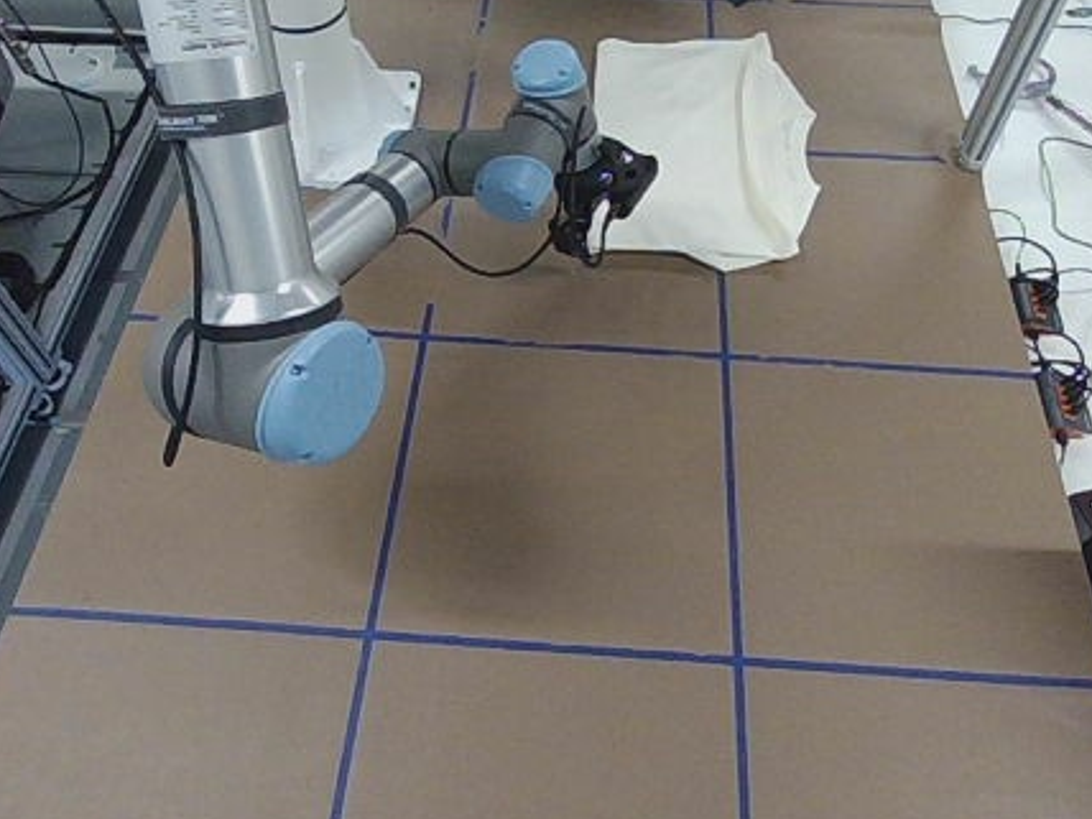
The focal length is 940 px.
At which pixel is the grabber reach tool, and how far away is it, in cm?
(1042, 85), 169.1 cm
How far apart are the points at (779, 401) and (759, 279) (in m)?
0.206
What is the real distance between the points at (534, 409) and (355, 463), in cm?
23.0
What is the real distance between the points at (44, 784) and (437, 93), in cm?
110.7
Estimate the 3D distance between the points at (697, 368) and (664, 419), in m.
0.093
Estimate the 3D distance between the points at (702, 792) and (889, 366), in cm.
59.6
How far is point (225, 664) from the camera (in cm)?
100.5
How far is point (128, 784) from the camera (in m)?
0.937
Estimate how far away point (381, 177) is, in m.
1.004
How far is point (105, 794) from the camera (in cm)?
93.2
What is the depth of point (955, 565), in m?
1.071
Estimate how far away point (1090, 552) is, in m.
1.108
